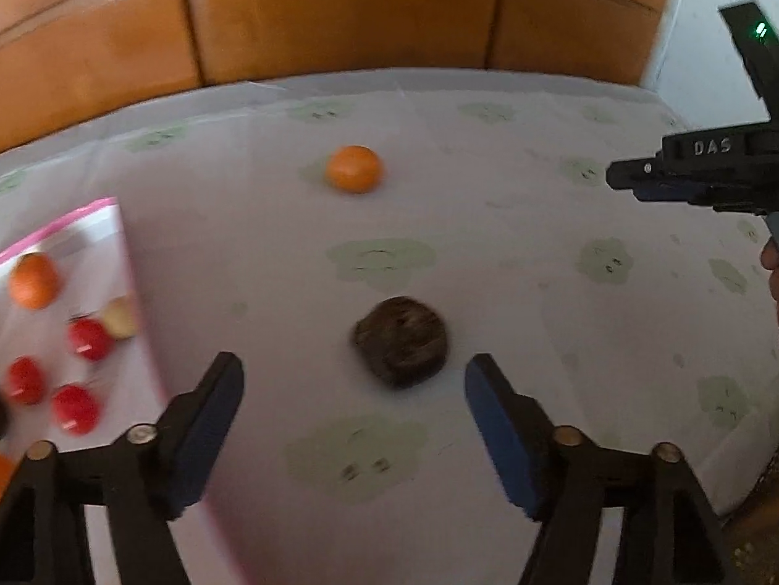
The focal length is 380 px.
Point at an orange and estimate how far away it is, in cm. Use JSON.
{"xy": [354, 169], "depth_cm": 27.0}
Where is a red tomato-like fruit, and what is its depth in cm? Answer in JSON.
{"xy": [76, 409], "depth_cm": 14.3}
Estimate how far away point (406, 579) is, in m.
0.125
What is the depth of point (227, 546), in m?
0.131
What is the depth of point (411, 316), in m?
0.189
